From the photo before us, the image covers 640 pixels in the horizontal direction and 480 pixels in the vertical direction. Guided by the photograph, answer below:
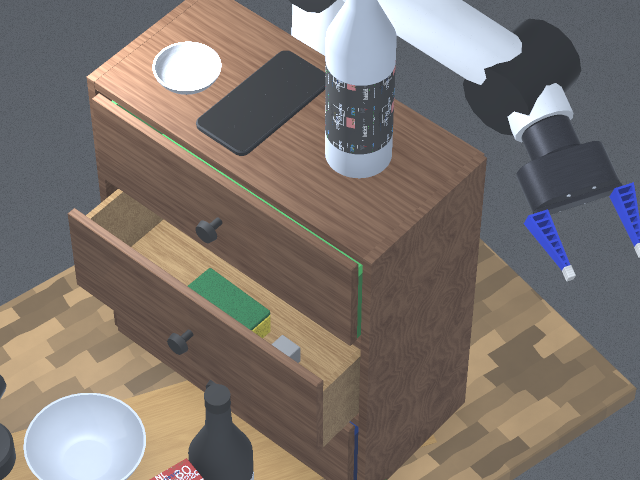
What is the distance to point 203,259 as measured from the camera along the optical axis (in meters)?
2.78

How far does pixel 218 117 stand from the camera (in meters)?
2.51

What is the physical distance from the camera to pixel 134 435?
2785mm

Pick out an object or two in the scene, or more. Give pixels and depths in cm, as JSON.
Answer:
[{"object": "phone", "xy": [262, 103], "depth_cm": 252.8}]

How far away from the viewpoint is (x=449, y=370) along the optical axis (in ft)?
9.00

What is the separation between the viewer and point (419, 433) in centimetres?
277.7

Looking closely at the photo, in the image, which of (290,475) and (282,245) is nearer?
(282,245)

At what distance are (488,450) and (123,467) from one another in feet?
1.52

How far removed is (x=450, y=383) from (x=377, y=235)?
0.42 meters

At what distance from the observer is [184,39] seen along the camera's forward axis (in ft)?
8.55

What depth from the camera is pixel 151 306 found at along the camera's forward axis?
265.2 centimetres

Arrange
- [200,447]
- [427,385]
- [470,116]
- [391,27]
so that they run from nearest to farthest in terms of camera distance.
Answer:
[391,27], [200,447], [427,385], [470,116]

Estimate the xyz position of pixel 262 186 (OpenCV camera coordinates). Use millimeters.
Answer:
(-64, -60, 2457)

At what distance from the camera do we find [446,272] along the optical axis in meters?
2.57

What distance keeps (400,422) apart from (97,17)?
5.555ft

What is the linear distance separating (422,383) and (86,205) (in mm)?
1320

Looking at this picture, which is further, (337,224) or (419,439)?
(419,439)

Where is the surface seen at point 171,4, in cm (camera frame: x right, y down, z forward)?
(-28.4, -45.1, 420.0)
